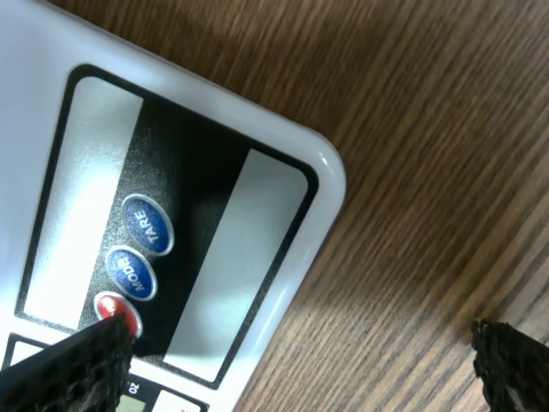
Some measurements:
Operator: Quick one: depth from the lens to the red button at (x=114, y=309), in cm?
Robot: About 9.7 cm.
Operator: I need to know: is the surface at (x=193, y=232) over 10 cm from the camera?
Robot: No
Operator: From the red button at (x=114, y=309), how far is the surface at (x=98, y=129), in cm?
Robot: My estimate is 4.5 cm.
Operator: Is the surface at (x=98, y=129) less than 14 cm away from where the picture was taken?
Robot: Yes
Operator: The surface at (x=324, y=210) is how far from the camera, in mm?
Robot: Its depth is about 82 mm.
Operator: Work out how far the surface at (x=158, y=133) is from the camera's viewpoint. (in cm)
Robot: Close to 8.0 cm.
